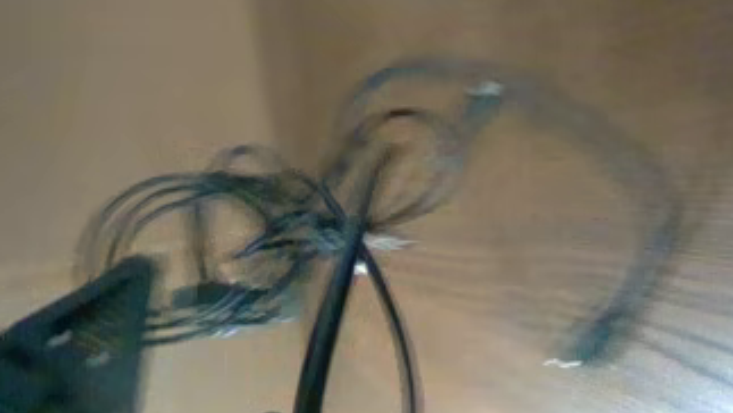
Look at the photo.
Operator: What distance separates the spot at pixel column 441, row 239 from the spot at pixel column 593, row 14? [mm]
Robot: 218
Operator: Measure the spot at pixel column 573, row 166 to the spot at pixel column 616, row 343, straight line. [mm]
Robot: 74
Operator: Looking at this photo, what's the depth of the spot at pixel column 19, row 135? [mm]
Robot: 883
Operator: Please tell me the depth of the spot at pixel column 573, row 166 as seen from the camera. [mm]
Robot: 317
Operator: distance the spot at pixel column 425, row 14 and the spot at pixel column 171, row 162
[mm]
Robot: 543
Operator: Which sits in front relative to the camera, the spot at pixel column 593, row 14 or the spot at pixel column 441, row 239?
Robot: spot at pixel column 593, row 14
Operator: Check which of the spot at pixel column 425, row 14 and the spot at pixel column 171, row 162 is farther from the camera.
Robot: spot at pixel column 171, row 162
